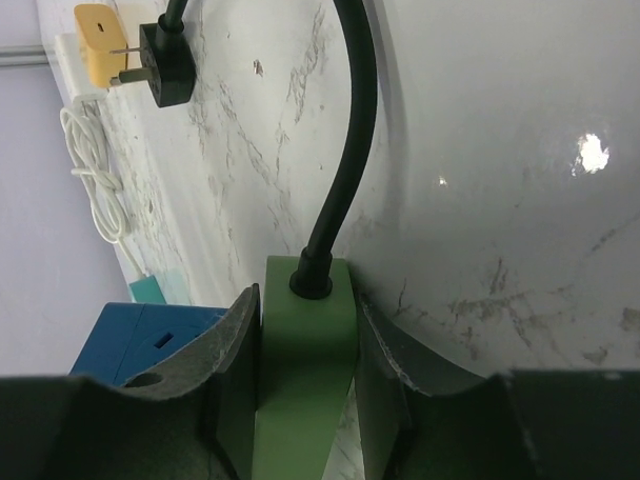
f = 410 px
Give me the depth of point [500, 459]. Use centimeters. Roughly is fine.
4 cm
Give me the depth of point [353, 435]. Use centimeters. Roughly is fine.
19 cm
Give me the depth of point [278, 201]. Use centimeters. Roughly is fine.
18 cm
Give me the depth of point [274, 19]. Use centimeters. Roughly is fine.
14 cm
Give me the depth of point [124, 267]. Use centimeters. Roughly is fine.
76 cm
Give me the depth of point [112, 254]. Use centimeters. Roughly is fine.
85 cm
